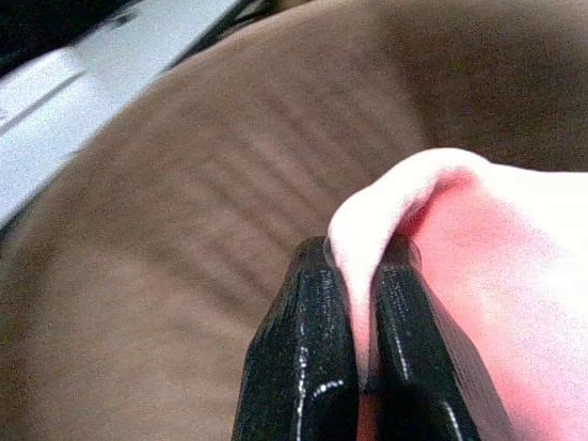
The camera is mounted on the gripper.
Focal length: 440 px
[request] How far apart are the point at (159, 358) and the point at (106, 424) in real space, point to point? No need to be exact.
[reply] 7 cm
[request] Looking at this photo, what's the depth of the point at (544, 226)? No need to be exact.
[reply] 10 cm
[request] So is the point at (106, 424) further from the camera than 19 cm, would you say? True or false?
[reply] True
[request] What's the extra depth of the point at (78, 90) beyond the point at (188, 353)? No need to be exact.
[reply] 49 cm
